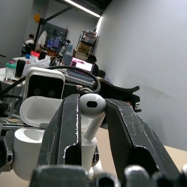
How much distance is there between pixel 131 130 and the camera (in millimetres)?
66

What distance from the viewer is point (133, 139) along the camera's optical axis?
0.205 ft

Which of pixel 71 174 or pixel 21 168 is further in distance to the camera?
pixel 21 168

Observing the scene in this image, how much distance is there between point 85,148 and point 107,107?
0.047 meters

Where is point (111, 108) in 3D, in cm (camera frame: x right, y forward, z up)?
(0.9, 8.9, -0.8)

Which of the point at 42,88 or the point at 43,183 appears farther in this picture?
the point at 42,88

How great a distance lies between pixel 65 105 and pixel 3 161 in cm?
9.9

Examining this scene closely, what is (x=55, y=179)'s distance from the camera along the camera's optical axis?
0.042 meters

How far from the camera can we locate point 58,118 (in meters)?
0.069

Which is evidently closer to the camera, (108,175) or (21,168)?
(108,175)

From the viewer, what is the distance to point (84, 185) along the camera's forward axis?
0.137ft

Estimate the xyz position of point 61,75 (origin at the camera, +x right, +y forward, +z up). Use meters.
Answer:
(-0.037, 0.192, 0.021)

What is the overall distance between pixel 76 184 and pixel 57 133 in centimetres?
2.3

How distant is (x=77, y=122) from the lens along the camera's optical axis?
0.065m

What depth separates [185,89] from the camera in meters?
0.996

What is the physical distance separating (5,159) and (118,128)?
4.37 inches

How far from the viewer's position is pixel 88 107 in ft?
0.316

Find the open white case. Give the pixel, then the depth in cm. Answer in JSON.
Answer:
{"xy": [35, 135], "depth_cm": 15.2}
